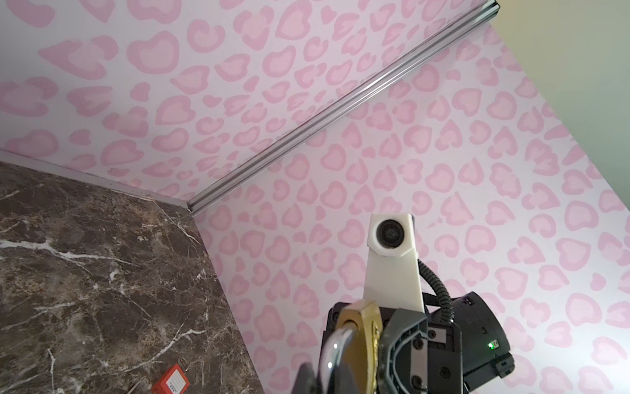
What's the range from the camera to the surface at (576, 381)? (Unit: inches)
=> Approx. 24.0 inches.
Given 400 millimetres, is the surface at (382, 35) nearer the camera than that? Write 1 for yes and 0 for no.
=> 0
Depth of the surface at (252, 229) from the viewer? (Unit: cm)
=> Approx. 83.1 centimetres.
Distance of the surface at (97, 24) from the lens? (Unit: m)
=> Approx. 0.381 metres.
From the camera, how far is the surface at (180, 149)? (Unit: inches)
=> Approx. 25.6 inches.
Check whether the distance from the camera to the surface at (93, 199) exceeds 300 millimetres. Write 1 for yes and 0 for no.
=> 1
